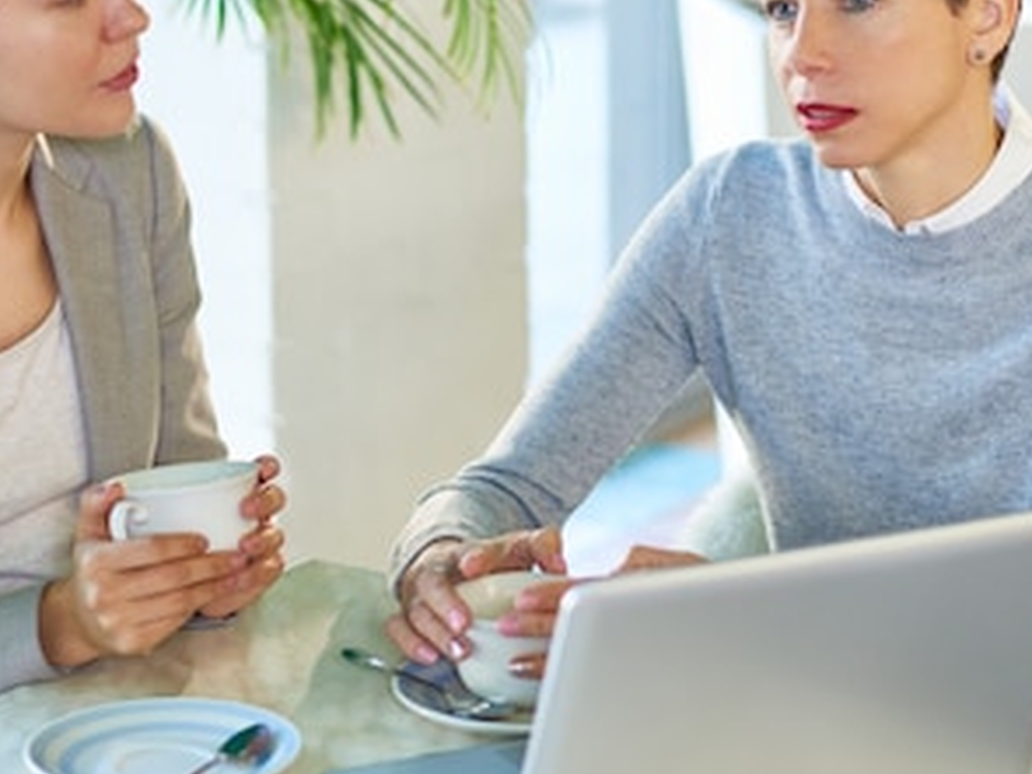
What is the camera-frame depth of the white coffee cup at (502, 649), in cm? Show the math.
Edge pixels: (507, 571), (507, 707)
True size across the line of sight ≈ 8.5 cm
Apparent size = 707 − 571 = 136 px
Focal length ≈ 2900 px
Depth = focal length × true size / apparent size = 2900 × 8.5 / 136 = 181.2 cm
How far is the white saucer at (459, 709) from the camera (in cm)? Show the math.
Edge pixels: (390, 692), (530, 731)
True size across the line of sight ≈ 9.0 cm
Apparent size = √((530 − 390)² + (731 − 692)²) = 145 px
Depth = focal length × true size / apparent size = 2900 × 9.0 / 145 = 180.0 cm
